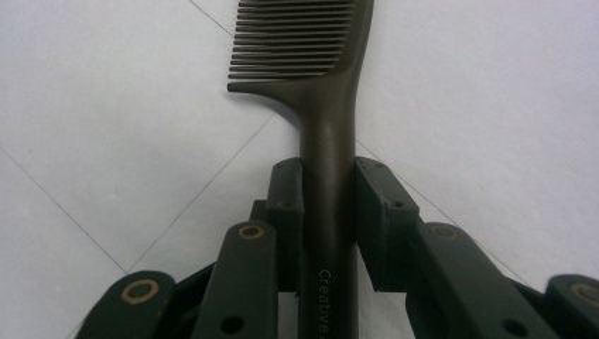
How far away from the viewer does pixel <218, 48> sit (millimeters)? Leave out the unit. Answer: 119
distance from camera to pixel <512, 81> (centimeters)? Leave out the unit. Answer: 11
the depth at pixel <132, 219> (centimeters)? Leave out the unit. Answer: 11
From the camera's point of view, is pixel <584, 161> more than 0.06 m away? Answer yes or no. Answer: Yes
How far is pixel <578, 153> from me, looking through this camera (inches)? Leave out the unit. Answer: 4
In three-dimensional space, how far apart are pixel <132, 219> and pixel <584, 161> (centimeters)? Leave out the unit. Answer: 17
